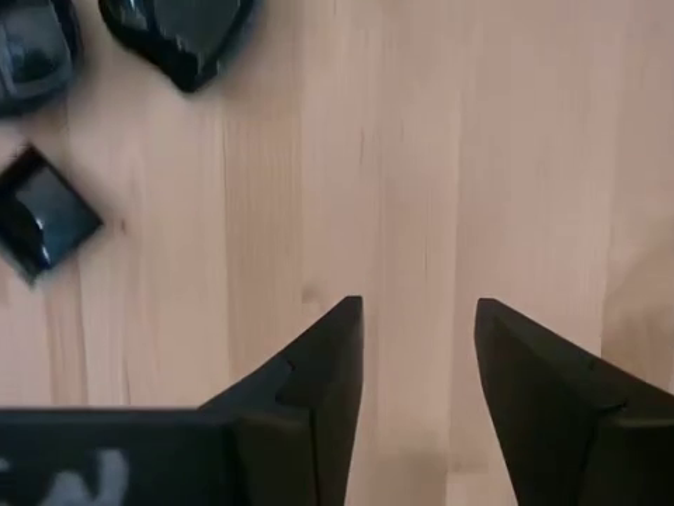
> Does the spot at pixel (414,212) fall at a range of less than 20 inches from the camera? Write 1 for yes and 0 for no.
1
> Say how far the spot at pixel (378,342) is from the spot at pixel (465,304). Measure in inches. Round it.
about 2 inches
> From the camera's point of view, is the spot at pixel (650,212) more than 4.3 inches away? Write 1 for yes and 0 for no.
1
